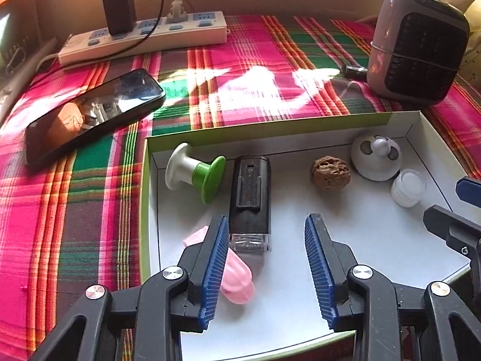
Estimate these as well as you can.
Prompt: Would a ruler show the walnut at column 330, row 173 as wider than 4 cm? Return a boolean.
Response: false

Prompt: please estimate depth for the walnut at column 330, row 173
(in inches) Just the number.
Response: 6.9

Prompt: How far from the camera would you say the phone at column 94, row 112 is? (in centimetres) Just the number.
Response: 21.8

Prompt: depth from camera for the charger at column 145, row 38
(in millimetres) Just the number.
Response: 301

